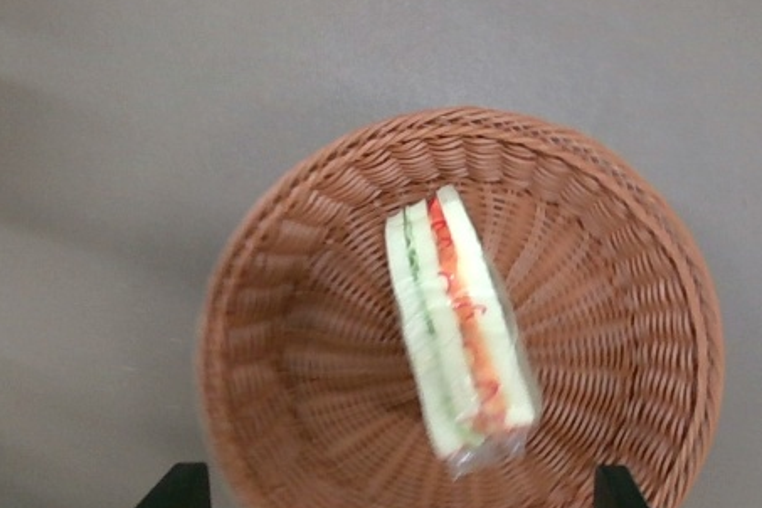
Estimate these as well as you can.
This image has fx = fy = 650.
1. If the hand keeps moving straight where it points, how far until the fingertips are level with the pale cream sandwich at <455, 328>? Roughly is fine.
About 15 cm
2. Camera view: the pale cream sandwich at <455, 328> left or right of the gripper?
Right
